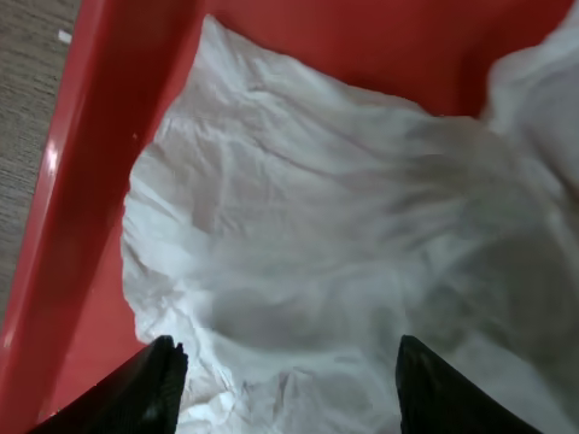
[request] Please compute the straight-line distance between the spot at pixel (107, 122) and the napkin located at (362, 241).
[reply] The distance is about 2.7 inches.
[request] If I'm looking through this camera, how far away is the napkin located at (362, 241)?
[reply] 4.1 inches.
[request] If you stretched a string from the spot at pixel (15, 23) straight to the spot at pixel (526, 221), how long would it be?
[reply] Around 5.1 inches.
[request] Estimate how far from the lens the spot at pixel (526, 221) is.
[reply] I'd say 4.0 inches.
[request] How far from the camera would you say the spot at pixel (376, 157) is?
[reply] It's roughly 3.8 inches from the lens.
